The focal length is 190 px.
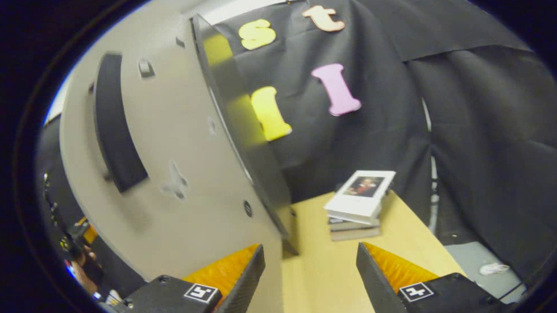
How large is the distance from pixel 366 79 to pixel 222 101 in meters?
0.682

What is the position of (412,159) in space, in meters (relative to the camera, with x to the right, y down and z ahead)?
(0.629, -0.004, 0.698)

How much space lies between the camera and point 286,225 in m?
0.420

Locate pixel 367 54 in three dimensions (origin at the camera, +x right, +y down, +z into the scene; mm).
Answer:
(391, -580, 677)

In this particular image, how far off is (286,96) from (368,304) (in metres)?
0.889

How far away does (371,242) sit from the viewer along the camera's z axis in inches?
15.21

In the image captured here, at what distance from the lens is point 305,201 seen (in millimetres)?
728

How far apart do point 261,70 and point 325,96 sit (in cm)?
36.2

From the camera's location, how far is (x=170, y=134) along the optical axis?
0.181 metres

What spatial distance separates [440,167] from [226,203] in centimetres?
95.1

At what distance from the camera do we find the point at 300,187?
2.597ft

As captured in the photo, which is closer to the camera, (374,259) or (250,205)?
(374,259)

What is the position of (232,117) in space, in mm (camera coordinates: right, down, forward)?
(-97, -92, 364)

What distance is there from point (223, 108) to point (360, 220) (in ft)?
1.438

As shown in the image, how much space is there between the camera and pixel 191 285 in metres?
0.064

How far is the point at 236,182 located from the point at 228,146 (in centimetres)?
8.0

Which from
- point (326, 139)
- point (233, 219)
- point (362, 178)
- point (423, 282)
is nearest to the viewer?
point (423, 282)

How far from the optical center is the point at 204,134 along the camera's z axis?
0.865 feet

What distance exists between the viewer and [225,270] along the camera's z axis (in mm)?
94

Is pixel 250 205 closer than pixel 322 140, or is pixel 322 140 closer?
pixel 250 205

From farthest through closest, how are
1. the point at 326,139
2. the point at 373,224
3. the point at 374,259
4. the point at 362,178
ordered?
the point at 326,139
the point at 362,178
the point at 373,224
the point at 374,259

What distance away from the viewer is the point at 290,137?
779 millimetres
